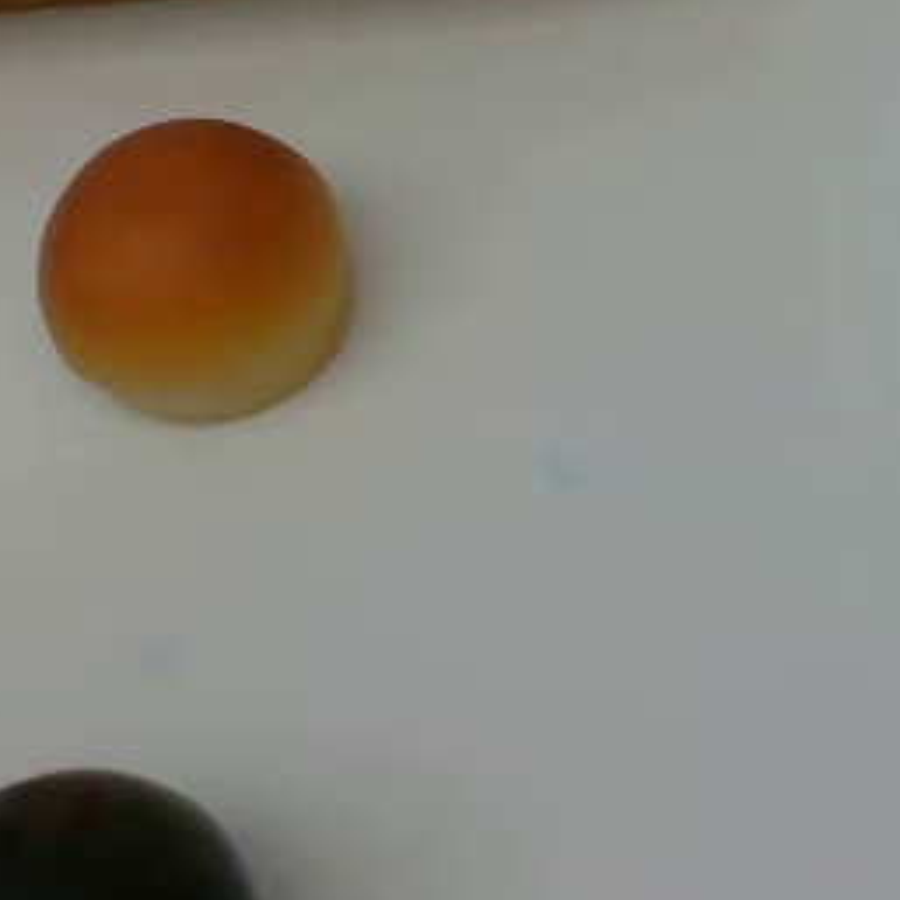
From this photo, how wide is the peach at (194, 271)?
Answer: 6.6 cm.
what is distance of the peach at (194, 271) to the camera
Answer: 43.6 cm.
